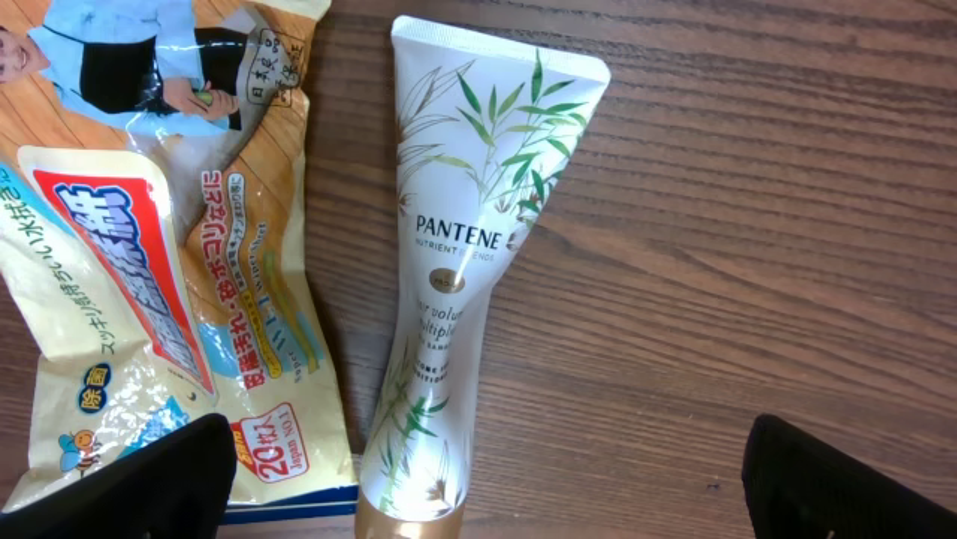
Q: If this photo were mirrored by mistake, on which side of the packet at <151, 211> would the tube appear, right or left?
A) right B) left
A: B
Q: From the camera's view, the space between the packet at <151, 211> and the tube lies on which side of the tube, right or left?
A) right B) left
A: B
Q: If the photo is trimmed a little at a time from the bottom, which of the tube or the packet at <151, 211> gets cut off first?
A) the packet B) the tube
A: A
